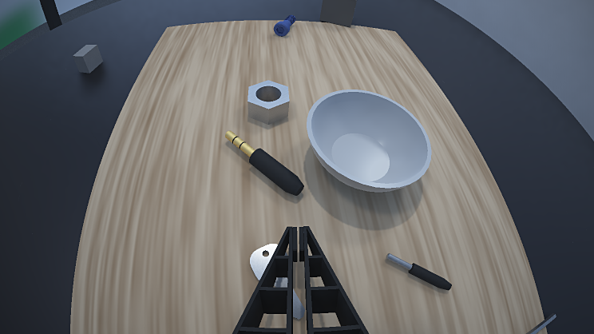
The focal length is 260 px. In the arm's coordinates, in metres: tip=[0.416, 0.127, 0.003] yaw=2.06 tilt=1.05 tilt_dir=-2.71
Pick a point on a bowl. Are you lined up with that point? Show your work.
Bowl: pixel (368, 141)
Where the gripper would land, going straight down: (295, 241)
Error right in the image ≈ 0.057 m
Error up in the image ≈ 0.080 m
Image right, in the arm's axes = (cos(yaw), sin(yaw)) = (cos(2.06), sin(2.06)) = (-0.470, 0.883)
Image up, in the arm's axes = (-sin(yaw), cos(yaw)) = (-0.883, -0.470)
Move = error right × image right + error up × image up = 0.057 × (-0.470, 0.883) + 0.080 × (-0.883, -0.470) = (-0.097, 0.013) m
New position = tip + move = (0.416, 0.127) + (-0.097, 0.013) = (0.319, 0.140) m
Length of the move = √((-0.097)² + 0.013²) = 0.098 m
Lined up (within 0.02 m)? 0.098 ≥ 0.02, so no
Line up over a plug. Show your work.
Plug: pixel (268, 166)
Where the gripper would land, going straight down: (295, 241)
Error right in the image ≈ -0.018 m
Error up in the image ≈ 0.045 m
Image right, in the arm's axes = (cos(yaw), sin(yaw)) = (cos(2.06), sin(2.06)) = (-0.470, 0.883)
Image up, in the arm's axes = (-sin(yaw), cos(yaw)) = (-0.883, -0.470)
Move = error right × image right + error up × image up = -0.018 × (-0.470, 0.883) + 0.045 × (-0.883, -0.470) = (-0.031, -0.037) m
New position = tip + move = (0.416, 0.127) + (-0.031, -0.037) = (0.385, 0.090) m
Length of the move = √((-0.031)² + (-0.037)²) = 0.048 m
Lined up to begin with (within 0.02 m)? 0.048 ≥ 0.02, so no
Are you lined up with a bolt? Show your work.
Bolt: pixel (284, 25)
Where the gripper would land, going straight down: (295, 241)
Error right in the image ≈ -0.014 m
Error up in the image ≈ 0.249 m
Image right, in the arm's axes = (cos(yaw), sin(yaw)) = (cos(2.06), sin(2.06)) = (-0.470, 0.883)
Image up, in the arm's axes = (-sin(yaw), cos(yaw)) = (-0.883, -0.470)
Move = error right × image right + error up × image up = -0.014 × (-0.470, 0.883) + 0.249 × (-0.883, -0.470) = (-0.213, -0.129) m
New position = tip + move = (0.416, 0.127) + (-0.213, -0.129) = (0.203, -0.002) m
Length of the move = √((-0.213)² + (-0.129)²) = 0.249 m
Lined up (within 0.02 m)? 0.249 ≥ 0.02, so no
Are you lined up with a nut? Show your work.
Nut: pixel (268, 109)
Where the gripper would land, going straight down: (295, 241)
Error right in the image ≈ -0.021 m
Error up in the image ≈ 0.094 m
Image right, in the arm's axes = (cos(yaw), sin(yaw)) = (cos(2.06), sin(2.06)) = (-0.470, 0.883)
Image up, in the arm's axes = (-sin(yaw), cos(yaw)) = (-0.883, -0.470)
Move = error right × image right + error up × image up = -0.021 × (-0.470, 0.883) + 0.094 × (-0.883, -0.470) = (-0.073, -0.063) m
New position = tip + move = (0.416, 0.127) + (-0.073, -0.063) = (0.343, 0.064) m
Length of the move = √((-0.073)² + (-0.063)²) = 0.096 m
Lined up (within 0.02 m)? 0.096 ≥ 0.02, so no
